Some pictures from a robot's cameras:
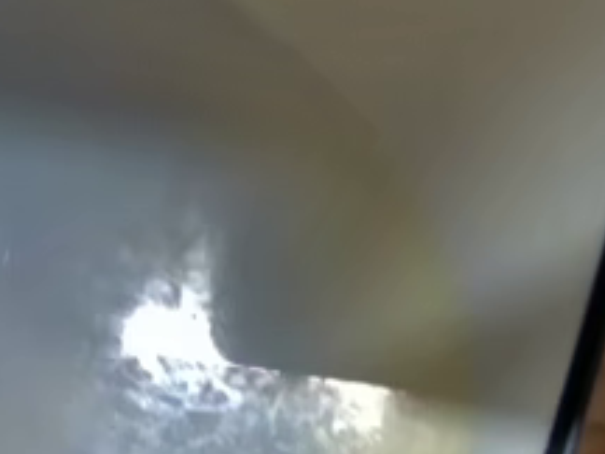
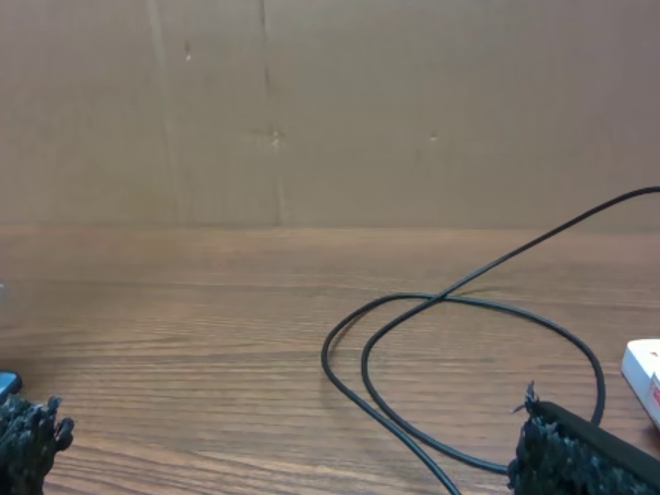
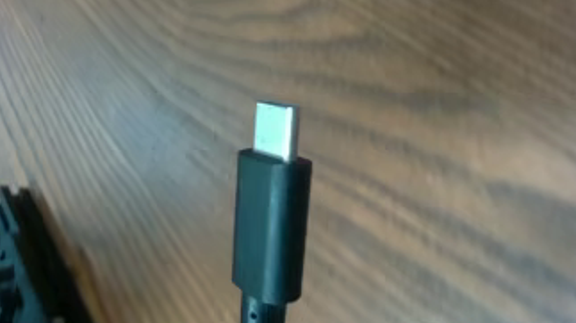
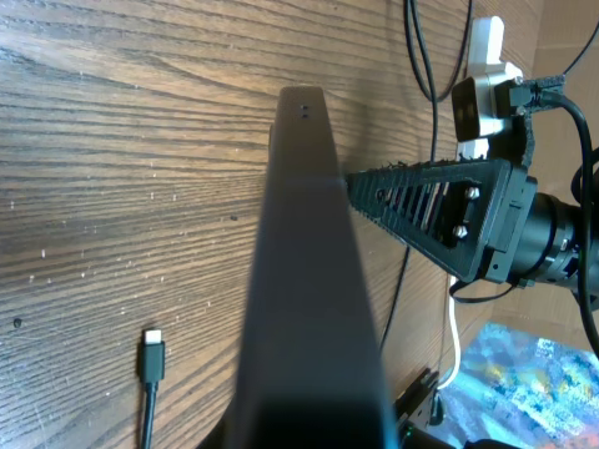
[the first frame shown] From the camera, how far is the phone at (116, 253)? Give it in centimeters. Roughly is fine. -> approx. 7cm
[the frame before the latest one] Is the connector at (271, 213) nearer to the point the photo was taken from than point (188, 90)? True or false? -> true
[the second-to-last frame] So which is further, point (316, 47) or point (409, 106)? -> point (316, 47)
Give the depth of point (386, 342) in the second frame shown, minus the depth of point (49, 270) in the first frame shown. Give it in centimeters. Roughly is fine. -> 35cm
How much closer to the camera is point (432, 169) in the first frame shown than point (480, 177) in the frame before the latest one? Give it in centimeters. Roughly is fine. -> 10cm
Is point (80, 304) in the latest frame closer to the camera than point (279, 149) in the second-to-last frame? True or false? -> false
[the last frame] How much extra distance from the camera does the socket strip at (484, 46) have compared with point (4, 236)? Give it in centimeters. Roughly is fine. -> approx. 34cm
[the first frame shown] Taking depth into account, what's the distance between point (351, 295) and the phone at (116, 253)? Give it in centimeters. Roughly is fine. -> approx. 2cm
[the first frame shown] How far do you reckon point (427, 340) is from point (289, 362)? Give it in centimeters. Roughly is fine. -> approx. 1cm
